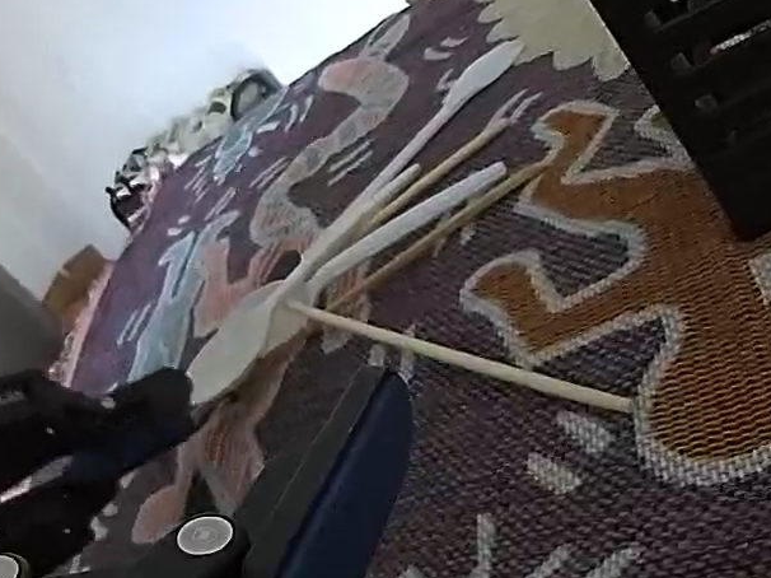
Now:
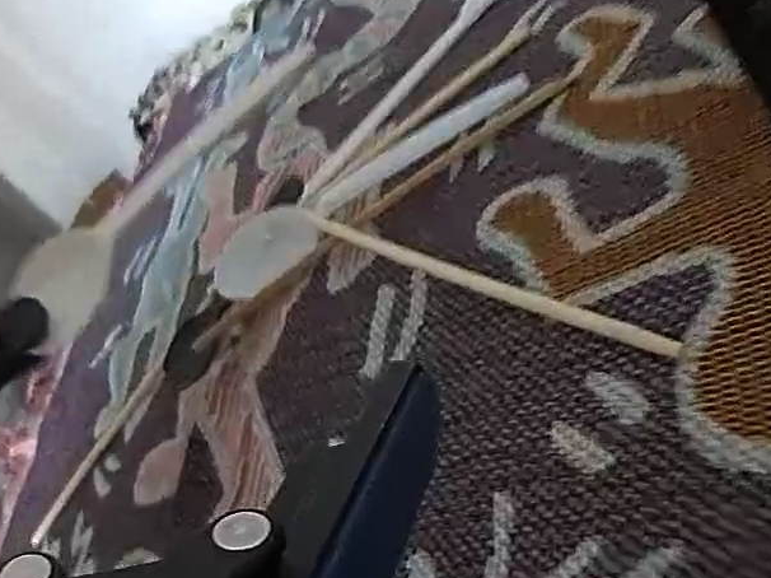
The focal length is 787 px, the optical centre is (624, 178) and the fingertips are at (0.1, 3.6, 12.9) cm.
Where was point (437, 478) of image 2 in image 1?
[426, 506]
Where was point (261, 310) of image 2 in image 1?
[259, 369]
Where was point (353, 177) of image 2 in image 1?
[345, 252]
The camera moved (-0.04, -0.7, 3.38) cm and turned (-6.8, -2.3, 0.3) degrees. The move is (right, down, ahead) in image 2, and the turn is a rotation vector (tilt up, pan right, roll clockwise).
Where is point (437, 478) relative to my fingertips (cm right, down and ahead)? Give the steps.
Match in image 1: (426, 506)
Lens distortion: too large to triangulate
Estimated depth ≈ 18.8 cm
Right of the camera ≈ -4.8 cm
Down from the camera ≈ 7.7 cm
Offset = (right, down, depth) − fingertips = (-4.8, 7.7, 18.8) − (0.1, 3.6, 12.9) = (-4.9, 4.1, 5.9) cm
Between the fingers? no
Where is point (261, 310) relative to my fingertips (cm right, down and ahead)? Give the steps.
Match in image 1: (259, 369)
Lens distortion: too large to triangulate
Estimated depth ≈ 29.4 cm
Right of the camera ≈ -14.9 cm
Down from the camera ≈ 5.4 cm
Offset = (right, down, depth) − fingertips = (-14.9, 5.4, 29.4) − (0.1, 3.6, 12.9) = (-15.0, 1.8, 16.5) cm
Between the fingers? no
